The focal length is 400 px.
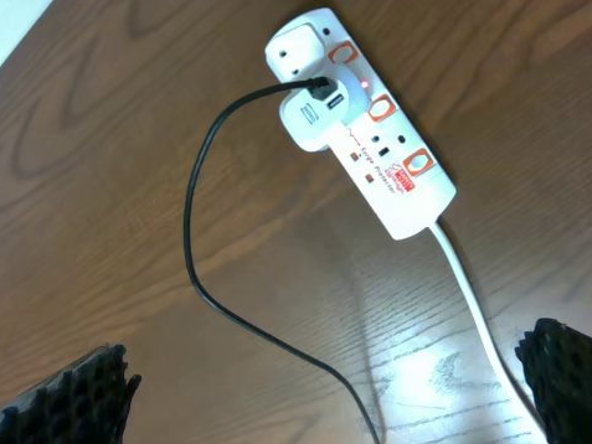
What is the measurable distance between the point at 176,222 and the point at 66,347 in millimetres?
253

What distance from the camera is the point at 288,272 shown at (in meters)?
0.407

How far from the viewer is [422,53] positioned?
0.332 m

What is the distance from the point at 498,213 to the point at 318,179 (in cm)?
16.0

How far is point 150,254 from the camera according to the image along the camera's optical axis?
461mm

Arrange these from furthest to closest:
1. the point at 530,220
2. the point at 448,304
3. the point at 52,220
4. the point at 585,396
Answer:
1. the point at 52,220
2. the point at 448,304
3. the point at 530,220
4. the point at 585,396

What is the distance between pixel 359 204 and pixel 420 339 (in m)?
0.139

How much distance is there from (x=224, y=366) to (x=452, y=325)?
25.0 centimetres

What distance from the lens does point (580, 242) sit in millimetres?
315

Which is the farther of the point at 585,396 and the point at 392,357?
the point at 392,357

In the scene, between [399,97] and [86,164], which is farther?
[86,164]

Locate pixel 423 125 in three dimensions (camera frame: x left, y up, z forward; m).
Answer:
(-0.110, 0.083, 0.341)

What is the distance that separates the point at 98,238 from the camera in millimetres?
482

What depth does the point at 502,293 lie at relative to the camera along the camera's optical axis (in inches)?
13.46

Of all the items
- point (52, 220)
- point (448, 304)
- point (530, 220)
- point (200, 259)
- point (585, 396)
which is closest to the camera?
point (585, 396)

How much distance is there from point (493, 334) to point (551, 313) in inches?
1.99

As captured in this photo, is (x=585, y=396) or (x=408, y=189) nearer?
(x=585, y=396)

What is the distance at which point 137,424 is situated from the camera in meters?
0.514

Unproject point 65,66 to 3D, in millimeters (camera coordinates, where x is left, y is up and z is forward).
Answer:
(258, 174, 456)

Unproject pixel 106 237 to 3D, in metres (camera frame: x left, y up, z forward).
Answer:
(0.222, -0.018, 0.478)

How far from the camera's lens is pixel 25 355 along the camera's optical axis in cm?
56.2

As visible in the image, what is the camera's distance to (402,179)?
33.0cm

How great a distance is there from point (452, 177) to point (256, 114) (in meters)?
0.191
